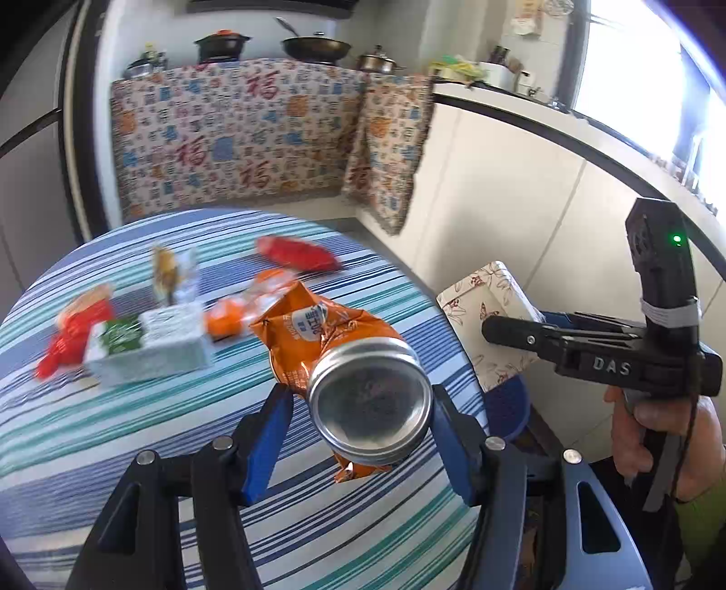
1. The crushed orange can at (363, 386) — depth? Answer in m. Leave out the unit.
0.097
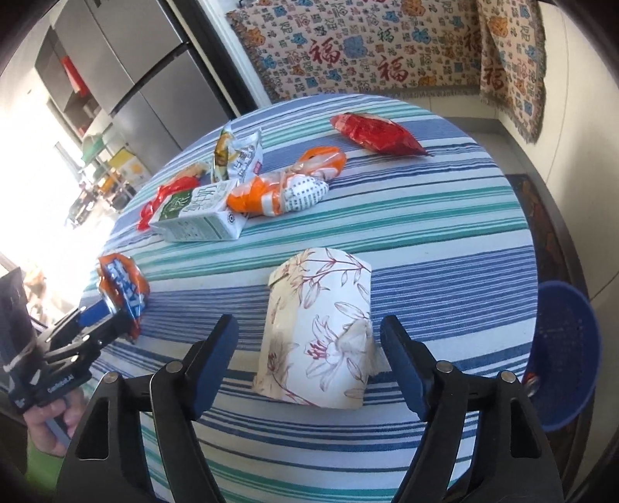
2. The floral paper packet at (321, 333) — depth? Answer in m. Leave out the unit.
0.107
